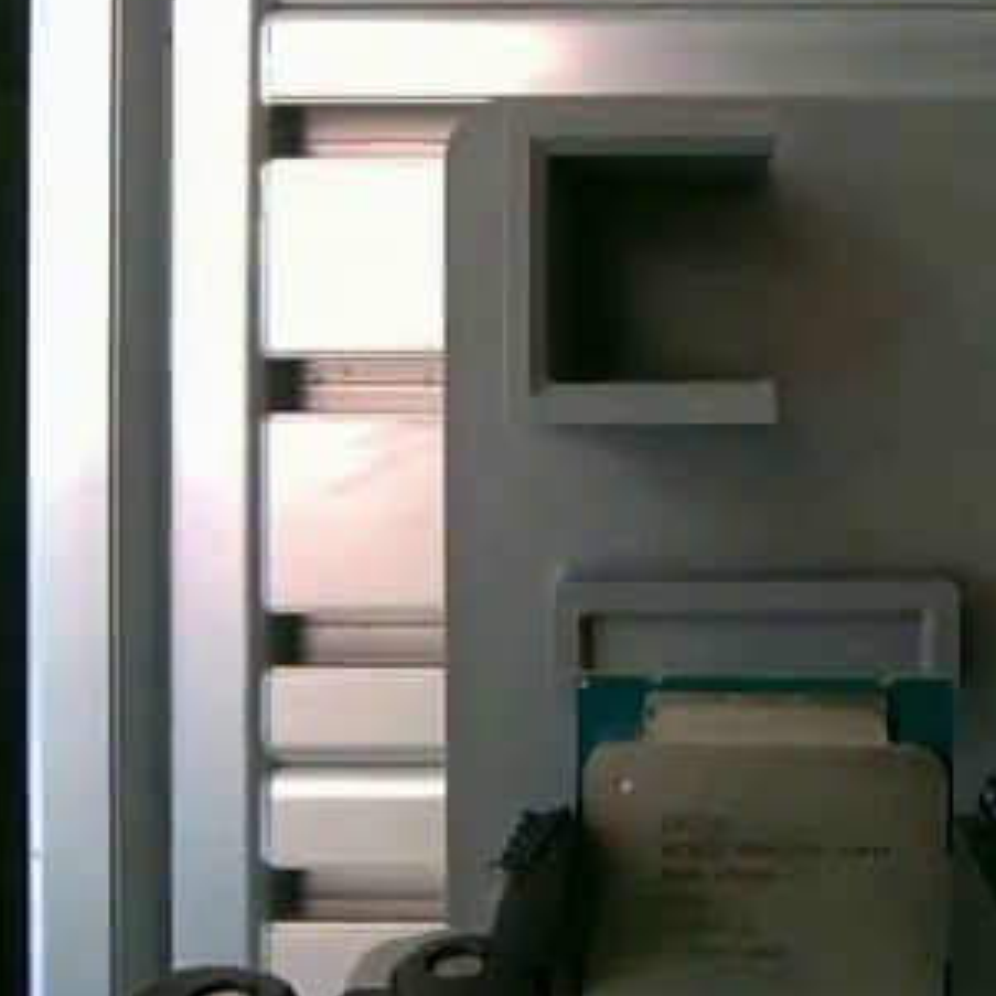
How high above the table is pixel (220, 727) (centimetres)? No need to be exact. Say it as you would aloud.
Zero centimetres
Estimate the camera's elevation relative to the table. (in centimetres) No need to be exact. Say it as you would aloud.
Twenty-one centimetres
